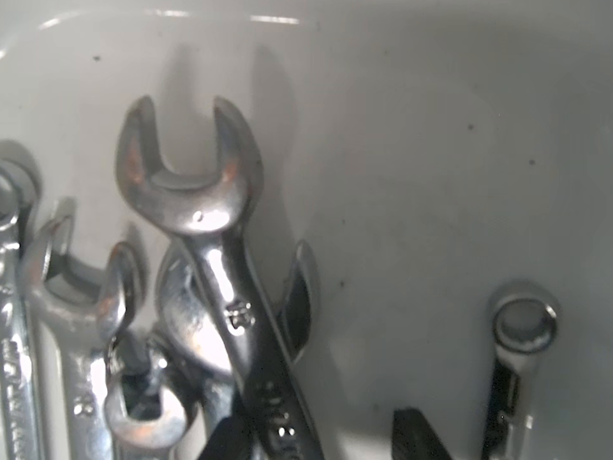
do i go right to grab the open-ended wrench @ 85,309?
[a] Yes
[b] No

b

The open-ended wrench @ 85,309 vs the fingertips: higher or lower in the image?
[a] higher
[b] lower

a

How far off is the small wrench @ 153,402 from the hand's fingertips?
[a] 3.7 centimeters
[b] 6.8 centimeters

a

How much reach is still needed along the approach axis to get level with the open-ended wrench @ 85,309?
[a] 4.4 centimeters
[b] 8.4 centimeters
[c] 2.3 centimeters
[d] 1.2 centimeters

d

